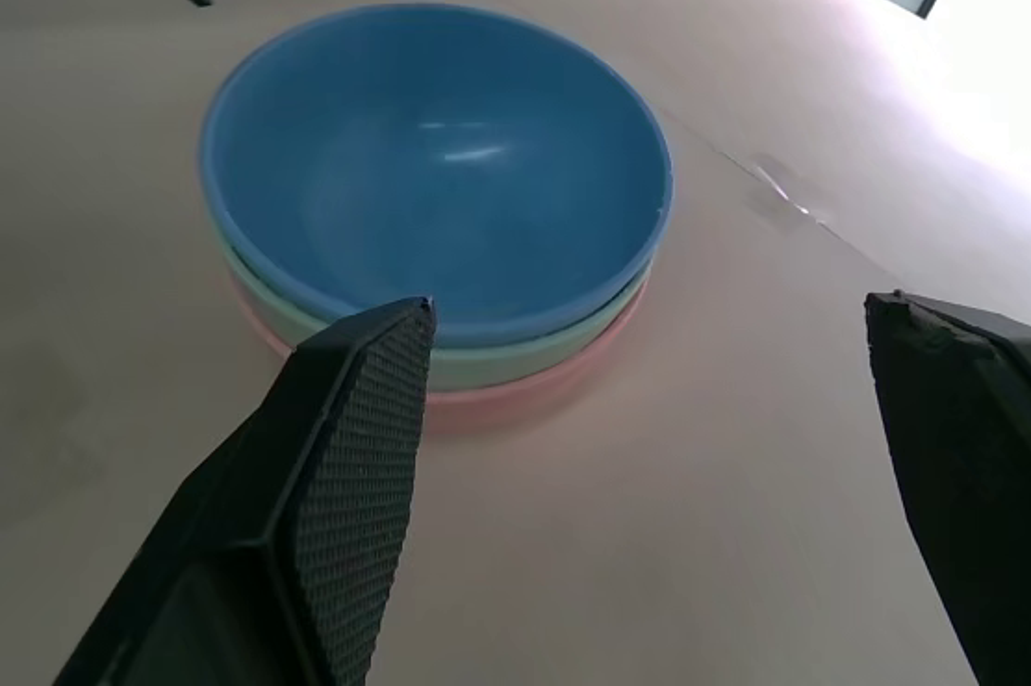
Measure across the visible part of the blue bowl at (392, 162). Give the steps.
Real size ≈ 13.7 cm
Endpoints: (206, 121), (666, 224)
Size in pixels = √((666 - 206)² + (224 - 121)²) = 471 px
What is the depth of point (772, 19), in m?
0.58
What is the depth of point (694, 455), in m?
0.25
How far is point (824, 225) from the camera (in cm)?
37.8
